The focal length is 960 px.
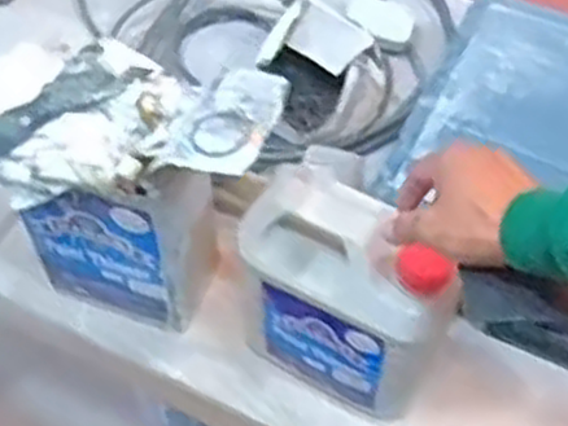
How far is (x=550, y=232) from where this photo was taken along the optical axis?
0.546 m

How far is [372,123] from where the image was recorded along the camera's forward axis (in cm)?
112.1

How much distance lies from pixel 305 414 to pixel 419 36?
520 mm

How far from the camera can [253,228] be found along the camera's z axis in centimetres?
79.2

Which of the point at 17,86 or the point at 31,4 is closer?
the point at 17,86

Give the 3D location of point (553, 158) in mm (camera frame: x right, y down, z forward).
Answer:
(264, -53, 952)

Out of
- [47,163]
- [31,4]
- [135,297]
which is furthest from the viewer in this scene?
[31,4]

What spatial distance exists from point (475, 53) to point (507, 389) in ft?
1.158

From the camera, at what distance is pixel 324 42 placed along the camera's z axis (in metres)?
1.076

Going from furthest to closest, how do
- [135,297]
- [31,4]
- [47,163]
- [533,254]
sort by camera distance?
[31,4]
[135,297]
[47,163]
[533,254]

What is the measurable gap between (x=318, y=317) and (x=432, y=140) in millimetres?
256

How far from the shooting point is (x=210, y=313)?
39.39 inches

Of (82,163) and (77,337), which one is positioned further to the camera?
(77,337)

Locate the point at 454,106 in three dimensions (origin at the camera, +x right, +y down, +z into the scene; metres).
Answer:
(0.172, -0.107, 0.977)

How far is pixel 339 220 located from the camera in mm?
771

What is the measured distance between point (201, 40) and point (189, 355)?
42.2cm

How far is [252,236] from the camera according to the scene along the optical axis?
31.20 inches

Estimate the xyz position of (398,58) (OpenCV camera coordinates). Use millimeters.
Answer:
(138, -186, 1166)

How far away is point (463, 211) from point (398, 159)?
14.49 inches

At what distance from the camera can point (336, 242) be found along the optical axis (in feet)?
2.530

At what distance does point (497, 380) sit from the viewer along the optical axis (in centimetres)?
95.8

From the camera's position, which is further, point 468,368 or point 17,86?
point 468,368

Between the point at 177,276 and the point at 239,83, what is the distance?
226 millimetres
